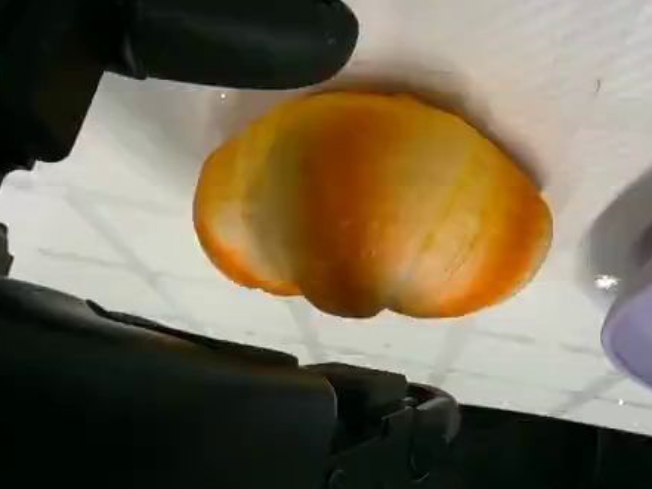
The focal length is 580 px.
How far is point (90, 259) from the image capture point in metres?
0.323

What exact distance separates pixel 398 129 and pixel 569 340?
0.638 ft

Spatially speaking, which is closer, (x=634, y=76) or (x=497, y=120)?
(x=634, y=76)

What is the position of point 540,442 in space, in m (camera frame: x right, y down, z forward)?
(0.279, 0.258, 0.744)

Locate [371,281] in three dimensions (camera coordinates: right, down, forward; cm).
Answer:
(1.1, 0.9, 13.7)

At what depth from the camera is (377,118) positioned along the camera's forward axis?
131mm

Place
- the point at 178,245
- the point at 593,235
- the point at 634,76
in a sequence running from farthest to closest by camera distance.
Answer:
the point at 178,245
the point at 593,235
the point at 634,76

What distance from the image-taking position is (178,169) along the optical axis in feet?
0.688

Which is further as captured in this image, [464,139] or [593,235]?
[593,235]

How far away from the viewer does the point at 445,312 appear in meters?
0.153

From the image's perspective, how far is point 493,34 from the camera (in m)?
0.123

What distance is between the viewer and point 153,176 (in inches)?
8.63

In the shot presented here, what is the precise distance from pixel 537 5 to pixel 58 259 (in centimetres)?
30.0

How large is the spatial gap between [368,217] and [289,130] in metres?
0.028

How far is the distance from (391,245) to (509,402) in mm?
336

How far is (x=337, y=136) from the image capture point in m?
0.131

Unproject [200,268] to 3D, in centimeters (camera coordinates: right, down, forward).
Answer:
(-6.3, 1.2, 29.6)

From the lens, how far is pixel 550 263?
0.681ft

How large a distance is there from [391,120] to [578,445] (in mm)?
739

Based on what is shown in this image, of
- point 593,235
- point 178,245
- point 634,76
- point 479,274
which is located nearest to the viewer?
point 634,76

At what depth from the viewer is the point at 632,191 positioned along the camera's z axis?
0.512ft

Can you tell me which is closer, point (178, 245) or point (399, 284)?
point (399, 284)

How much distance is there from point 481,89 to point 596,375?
246 millimetres
